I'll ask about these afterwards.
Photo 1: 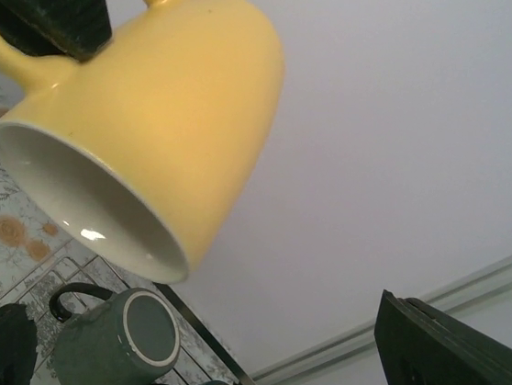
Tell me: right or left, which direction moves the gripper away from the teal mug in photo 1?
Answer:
Right
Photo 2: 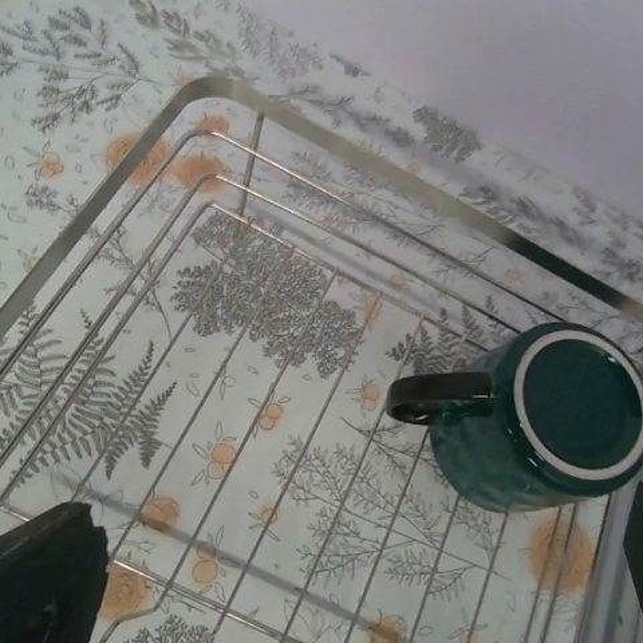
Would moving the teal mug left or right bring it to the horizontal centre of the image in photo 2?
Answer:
Left
